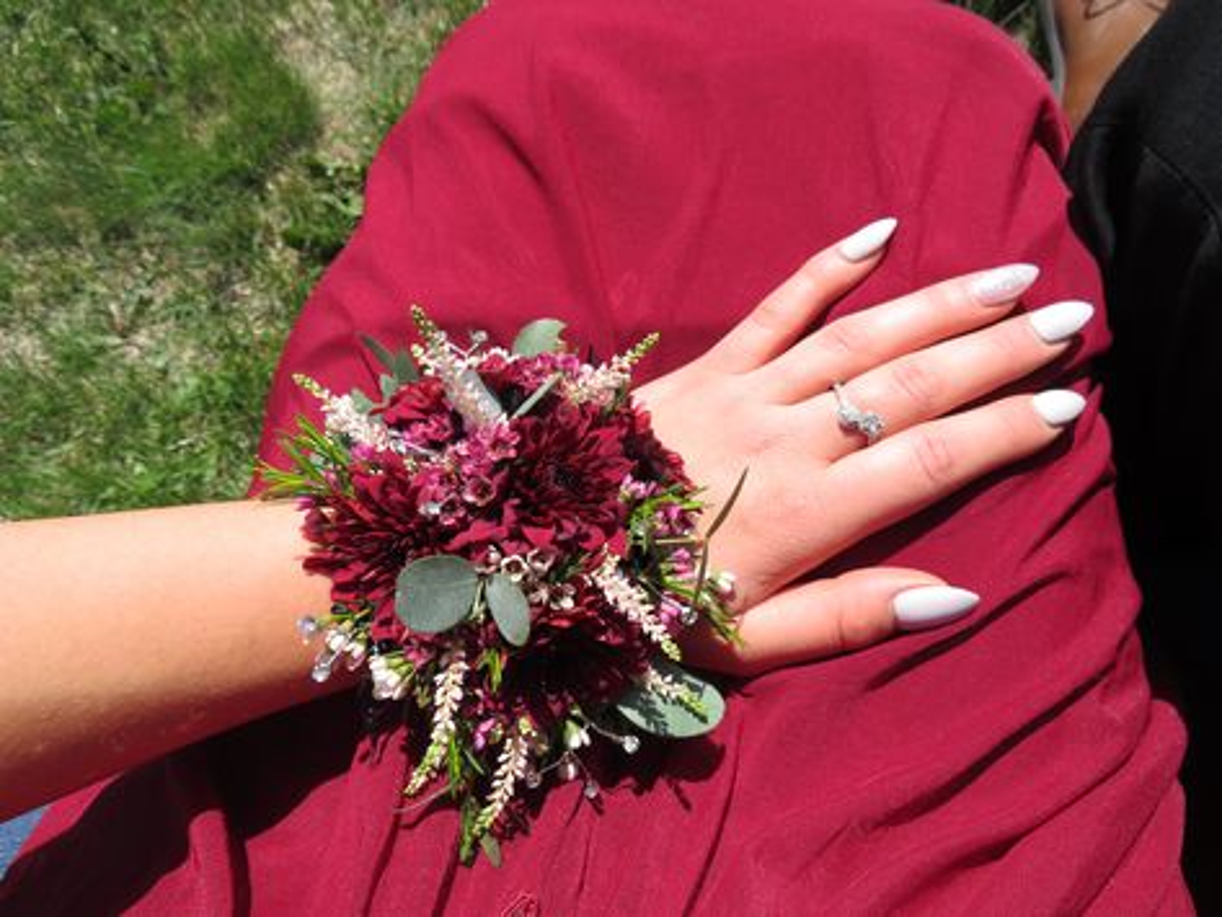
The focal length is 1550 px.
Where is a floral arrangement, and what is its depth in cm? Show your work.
Position in the image: (505, 561)
Edge pixels: (417, 308), (592, 794)
Span in the image = √((592 − 417)² + (794 − 308)²) = 517 px
True span ≈ 13.5 cm
Depth = focal length × true span / span in the image = 1550 × 13.5 / 517 = 40.5 cm
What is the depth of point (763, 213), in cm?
46.7
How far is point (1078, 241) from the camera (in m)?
0.47
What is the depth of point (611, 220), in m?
0.47
